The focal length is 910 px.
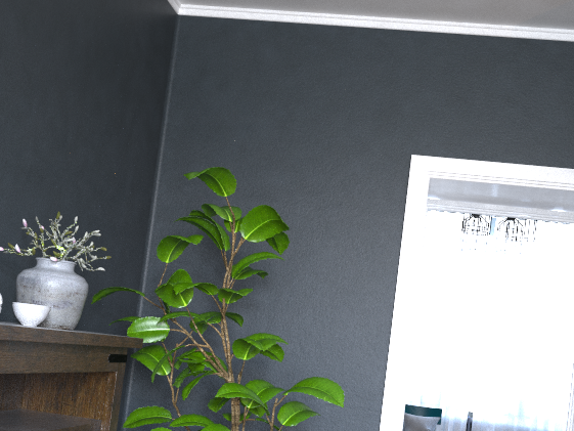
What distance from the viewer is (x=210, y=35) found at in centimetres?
506

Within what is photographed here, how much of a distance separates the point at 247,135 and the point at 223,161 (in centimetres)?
19

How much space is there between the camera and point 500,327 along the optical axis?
900 cm

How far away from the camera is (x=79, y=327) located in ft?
13.4

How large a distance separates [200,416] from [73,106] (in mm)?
1384

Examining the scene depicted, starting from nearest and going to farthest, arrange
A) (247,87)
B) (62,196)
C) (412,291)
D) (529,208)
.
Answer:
(62,196) < (412,291) < (247,87) < (529,208)

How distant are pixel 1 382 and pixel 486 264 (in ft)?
23.0

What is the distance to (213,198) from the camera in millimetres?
4913

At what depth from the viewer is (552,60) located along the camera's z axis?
15.6 feet

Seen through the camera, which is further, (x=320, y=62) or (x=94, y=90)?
(x=320, y=62)

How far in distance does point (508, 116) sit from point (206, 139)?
1.60 m

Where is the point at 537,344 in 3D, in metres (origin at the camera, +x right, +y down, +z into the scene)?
(2.48, 1.27, 8.89)

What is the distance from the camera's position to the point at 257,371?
15.5 feet

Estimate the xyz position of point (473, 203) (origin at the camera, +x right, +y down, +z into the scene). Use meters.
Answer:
(1.15, -0.07, 5.61)

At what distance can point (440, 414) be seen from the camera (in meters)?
8.83

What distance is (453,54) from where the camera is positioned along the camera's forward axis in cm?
485

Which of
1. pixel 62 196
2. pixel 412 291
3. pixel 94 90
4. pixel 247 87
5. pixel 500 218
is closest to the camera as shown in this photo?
pixel 62 196

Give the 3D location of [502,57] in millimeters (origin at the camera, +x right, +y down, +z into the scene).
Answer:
(1123, -815, 4804)

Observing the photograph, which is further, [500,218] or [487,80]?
[500,218]

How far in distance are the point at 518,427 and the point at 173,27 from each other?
563cm

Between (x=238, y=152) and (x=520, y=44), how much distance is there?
1.57 m

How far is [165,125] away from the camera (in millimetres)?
5019

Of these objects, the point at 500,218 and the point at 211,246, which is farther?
the point at 500,218
